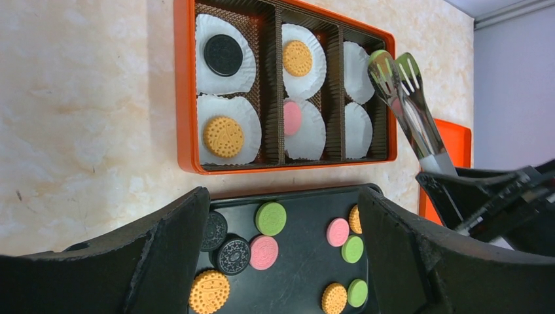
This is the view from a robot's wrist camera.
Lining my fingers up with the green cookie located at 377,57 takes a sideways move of 128 mm to the right.
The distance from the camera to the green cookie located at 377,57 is 377 mm.
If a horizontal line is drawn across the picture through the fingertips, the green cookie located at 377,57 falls above it.
